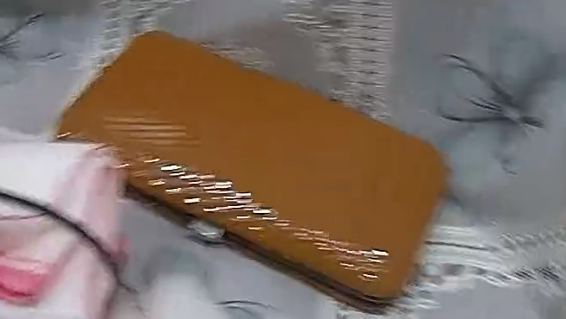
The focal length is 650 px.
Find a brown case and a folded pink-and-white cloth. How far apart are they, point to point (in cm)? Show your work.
Brown case: at (260, 166), depth ≈ 24.3 cm
Folded pink-and-white cloth: at (10, 244), depth ≈ 16.5 cm
Gap in the image plane ≈ 7.1 cm
Depth gap = 24.3 - 16.5 = 7.8 cm
Total distance = √(gap in the image plane² + depth gap²) = √(7.1² + 7.8²) = 10.5 cm
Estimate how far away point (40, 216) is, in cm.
17.3
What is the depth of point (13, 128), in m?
0.255
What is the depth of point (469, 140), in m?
0.254
